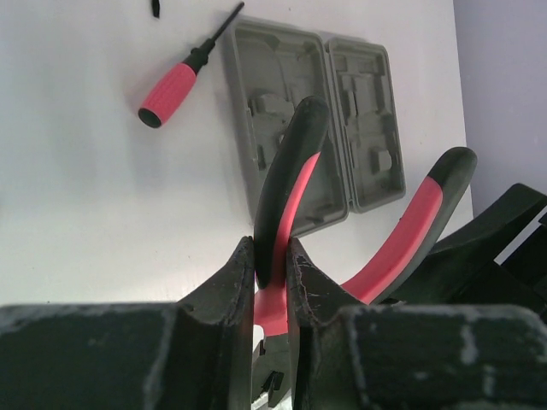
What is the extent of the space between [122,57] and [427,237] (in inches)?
9.41

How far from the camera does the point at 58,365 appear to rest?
0.099ft

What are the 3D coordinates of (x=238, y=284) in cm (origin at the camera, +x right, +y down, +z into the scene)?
(-1.0, 2.2, 9.3)

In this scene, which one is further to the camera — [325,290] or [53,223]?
[53,223]

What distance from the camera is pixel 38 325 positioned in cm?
3.3

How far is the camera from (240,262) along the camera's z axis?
0.111 metres

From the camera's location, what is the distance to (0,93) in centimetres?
19.7

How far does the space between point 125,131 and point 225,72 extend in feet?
0.356

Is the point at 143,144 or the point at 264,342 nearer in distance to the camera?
the point at 264,342

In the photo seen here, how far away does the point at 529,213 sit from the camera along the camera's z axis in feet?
0.655

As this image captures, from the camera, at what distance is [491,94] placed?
0.666m

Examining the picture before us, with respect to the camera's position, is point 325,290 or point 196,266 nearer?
point 325,290

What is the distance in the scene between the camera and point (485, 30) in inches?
25.77

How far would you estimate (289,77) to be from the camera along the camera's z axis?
344 millimetres

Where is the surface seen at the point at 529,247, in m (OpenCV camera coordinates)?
(0.165, 0.027, 0.215)

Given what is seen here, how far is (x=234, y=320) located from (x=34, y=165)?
0.208 metres

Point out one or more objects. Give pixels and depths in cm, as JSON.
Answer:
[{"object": "trays", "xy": [363, 120], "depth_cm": 42.2}, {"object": "screwdriver", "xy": [171, 92], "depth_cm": 24.6}, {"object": "pliers", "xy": [286, 184], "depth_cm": 11.8}]

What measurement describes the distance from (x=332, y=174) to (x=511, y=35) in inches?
21.38
